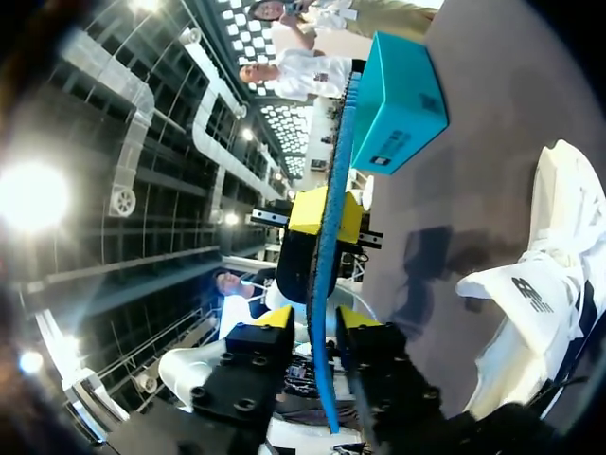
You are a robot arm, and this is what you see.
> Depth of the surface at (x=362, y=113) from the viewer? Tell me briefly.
Looks like 0.64 m.
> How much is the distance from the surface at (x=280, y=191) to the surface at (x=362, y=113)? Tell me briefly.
Around 7.94 m.
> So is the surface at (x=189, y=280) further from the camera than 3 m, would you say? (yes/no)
Yes
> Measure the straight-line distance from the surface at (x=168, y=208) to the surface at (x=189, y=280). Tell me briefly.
I'd say 2.25 m.
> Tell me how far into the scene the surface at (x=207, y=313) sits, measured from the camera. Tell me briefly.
5.96 m from the camera.
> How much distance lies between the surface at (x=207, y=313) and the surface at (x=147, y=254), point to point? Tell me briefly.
roughly 3.34 m
